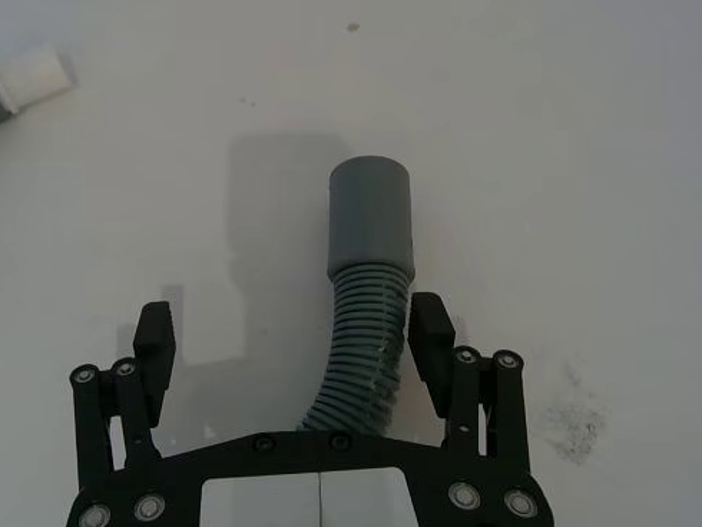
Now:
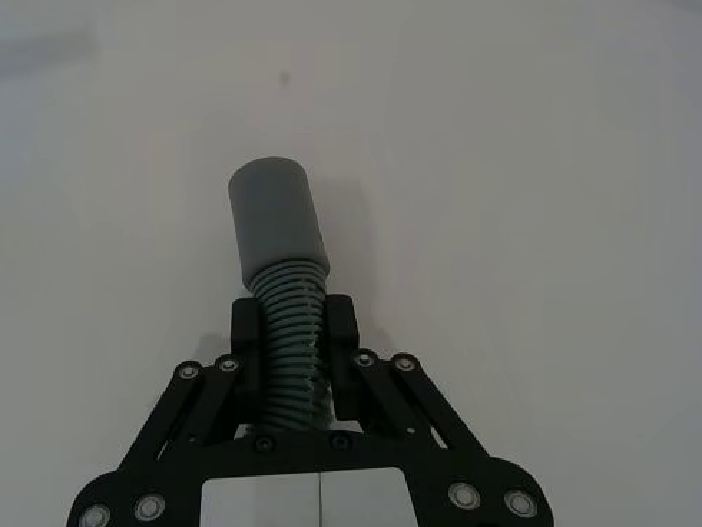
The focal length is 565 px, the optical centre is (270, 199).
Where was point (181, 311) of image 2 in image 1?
[288, 283]
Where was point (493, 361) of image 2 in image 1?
[586, 304]
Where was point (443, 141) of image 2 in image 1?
[512, 101]
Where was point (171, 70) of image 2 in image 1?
[239, 54]
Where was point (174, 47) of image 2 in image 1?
[238, 31]
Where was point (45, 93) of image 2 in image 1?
[119, 87]
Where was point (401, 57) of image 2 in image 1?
[461, 23]
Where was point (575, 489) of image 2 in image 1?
[675, 412]
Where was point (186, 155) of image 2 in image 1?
[269, 135]
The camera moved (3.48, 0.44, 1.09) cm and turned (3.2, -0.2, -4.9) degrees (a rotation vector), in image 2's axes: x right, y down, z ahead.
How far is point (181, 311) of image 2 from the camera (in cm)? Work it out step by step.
Same point in image 1: (288, 283)
Lens distortion: small
Without the rotation = (288, 283) rotated by (-3.2, 0.2, 4.9) degrees = (281, 317)
Disparity in x = 281 - 181 = 100 px
Pixels from centre = 281 - 270 = 11 px
Depth = (focal length · move right - pixels from centre · move ahead) / disparity = (565 · 3.48 - 11 · 1.09) / 100 = (1966.2 - 11.99) / 100 = 1954.21 / 100 = 19.5 cm
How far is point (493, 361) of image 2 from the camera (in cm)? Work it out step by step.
Same point in image 1: (586, 304)
Lens distortion: small
Without the rotation = (586, 304) rotated by (-3.2, 0.2, 4.9) degrees = (581, 364)
Disparity in x = 581 - 493 = 88 px
Pixels from centre = 581 - 270 = 311 px
Depth = (focal length · move right - pixels from centre · move ahead) / disparity = (565 · 3.48 - 311 · 1.09) / 88 = (1966.2 - 338.99) / 88 = 1627.21 / 88 = 18.5 cm
